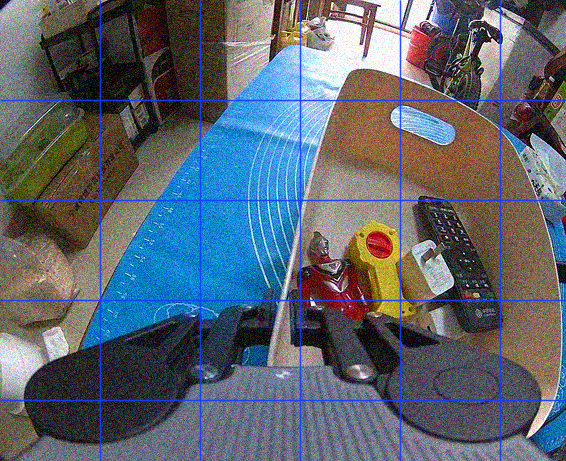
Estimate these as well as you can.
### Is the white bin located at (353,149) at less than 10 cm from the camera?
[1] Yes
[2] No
2

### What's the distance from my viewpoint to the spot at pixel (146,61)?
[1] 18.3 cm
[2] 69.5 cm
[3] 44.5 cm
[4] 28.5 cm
2

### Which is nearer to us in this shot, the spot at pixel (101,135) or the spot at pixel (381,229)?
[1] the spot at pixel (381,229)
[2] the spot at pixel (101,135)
1

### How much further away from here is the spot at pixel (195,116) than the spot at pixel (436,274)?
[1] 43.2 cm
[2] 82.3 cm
2

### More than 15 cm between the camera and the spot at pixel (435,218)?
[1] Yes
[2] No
1

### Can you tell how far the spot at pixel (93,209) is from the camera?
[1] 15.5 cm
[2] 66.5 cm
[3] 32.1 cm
2

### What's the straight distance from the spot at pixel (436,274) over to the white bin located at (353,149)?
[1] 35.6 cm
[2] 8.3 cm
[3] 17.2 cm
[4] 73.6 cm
3

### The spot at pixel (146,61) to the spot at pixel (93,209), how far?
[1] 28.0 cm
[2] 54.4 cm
2

